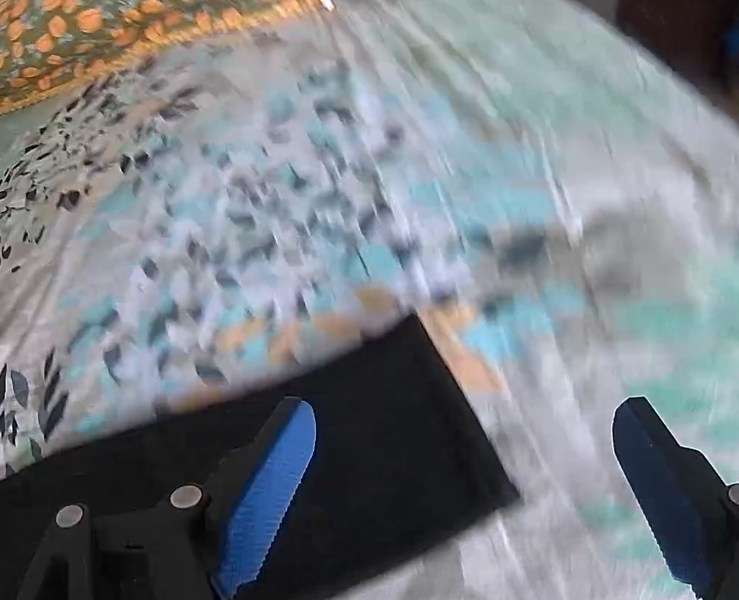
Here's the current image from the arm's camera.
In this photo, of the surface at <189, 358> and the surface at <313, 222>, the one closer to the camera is the surface at <189, 358>.
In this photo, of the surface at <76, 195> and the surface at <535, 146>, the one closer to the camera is the surface at <535, 146>.
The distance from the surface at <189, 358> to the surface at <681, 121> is 524 mm.
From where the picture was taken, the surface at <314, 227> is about 365 mm away.
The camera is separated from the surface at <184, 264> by 369 mm.
